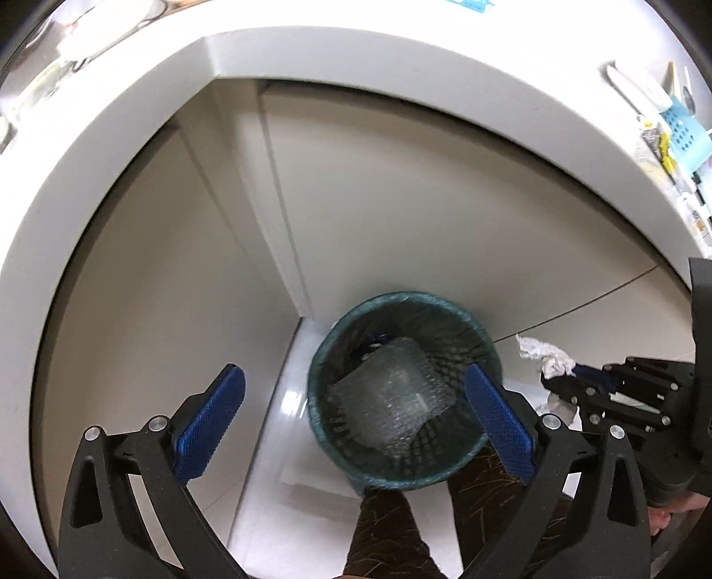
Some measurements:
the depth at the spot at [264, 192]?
Around 27.9 centimetres.
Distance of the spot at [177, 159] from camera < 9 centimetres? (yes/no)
no
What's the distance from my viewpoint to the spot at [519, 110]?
10.2 centimetres from the camera.
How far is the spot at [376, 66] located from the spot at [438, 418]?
roughly 51.3 centimetres
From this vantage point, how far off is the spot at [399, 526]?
I'd say 40.0 centimetres.
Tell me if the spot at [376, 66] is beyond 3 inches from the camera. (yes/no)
yes
